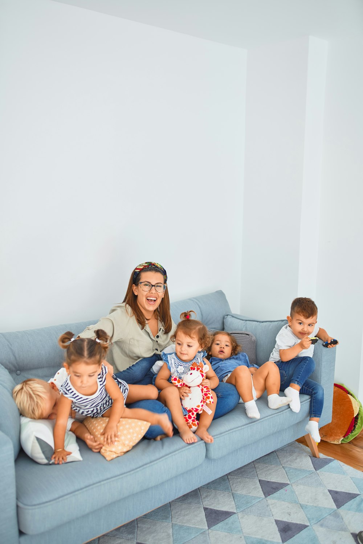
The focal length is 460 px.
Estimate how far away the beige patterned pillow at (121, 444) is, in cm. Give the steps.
Edges: (83, 422), (150, 426)
Actual size ≈ 29.1 cm
Size in pixels = √((150 - 83)² + (426 - 422)²) = 67 px
Depth = focal length × actual size / size in pixels = 460 × 29.1 / 67 = 199.8 cm
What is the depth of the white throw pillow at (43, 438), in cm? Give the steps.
Edges: (20, 443), (77, 443)
Actual size ≈ 23.1 cm
Size in pixels = 77 - 20 = 57 px
Depth = focal length × actual size / size in pixels = 460 × 23.1 / 57 = 186.4 cm
